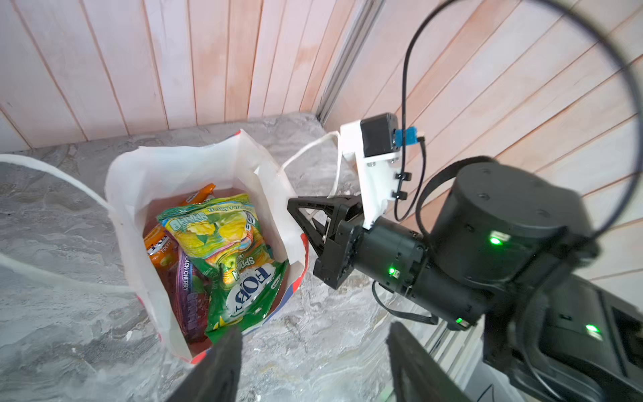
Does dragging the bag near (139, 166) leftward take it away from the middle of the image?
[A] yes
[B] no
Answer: A
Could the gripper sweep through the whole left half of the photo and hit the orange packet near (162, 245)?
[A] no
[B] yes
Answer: B
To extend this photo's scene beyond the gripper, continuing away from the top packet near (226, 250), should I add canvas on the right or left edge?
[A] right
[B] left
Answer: A
